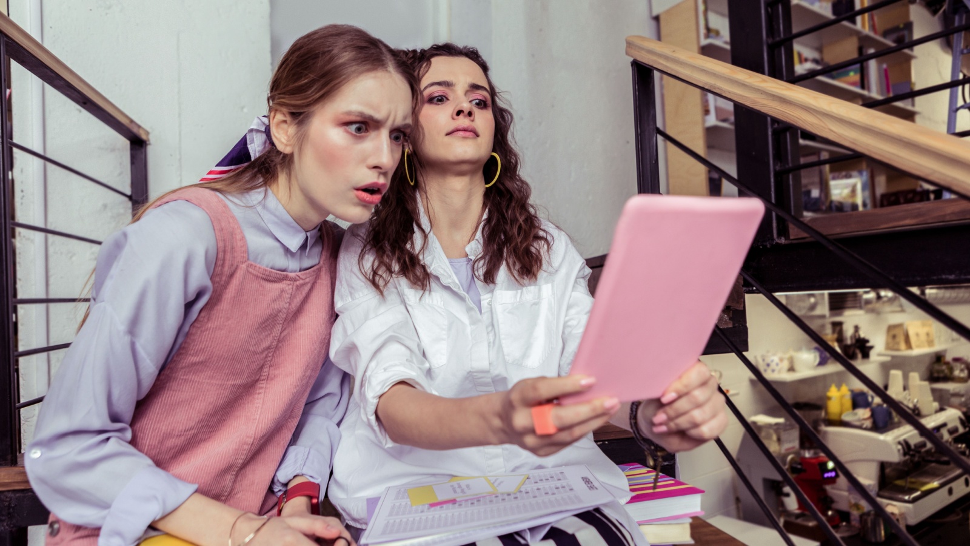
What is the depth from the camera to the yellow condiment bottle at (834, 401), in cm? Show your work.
Opposite edges: (834, 384), (834, 423)
Actual size parallel to the image plane: about 26.1 cm
Apparent size = 423 - 384 = 39 px
Focal length: about 600 px
Depth = focal length * actual size / apparent size = 600 * 26.1 / 39 = 401.5 cm
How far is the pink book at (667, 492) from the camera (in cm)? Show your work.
Opposite edges: (630, 491), (704, 491)
Actual size parallel to the image plane: about 13.1 cm
Apparent size = 704 - 630 = 74 px
Depth = focal length * actual size / apparent size = 600 * 13.1 / 74 = 106.2 cm
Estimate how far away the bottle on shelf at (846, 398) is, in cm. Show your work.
Opposite edges: (844, 383), (847, 412)
Actual size parallel to the image plane: about 19.6 cm
Apparent size = sqrt((847 - 844)^2 + (412 - 383)^2) = 29 px
Depth = focal length * actual size / apparent size = 600 * 19.6 / 29 = 405.5 cm
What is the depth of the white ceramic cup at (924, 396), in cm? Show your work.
Opposite edges: (920, 380), (928, 415)
Actual size parallel to the image plane: about 24.3 cm
Apparent size = sqrt((928 - 920)^2 + (415 - 380)^2) = 36 px
Depth = focal length * actual size / apparent size = 600 * 24.3 / 36 = 405.0 cm
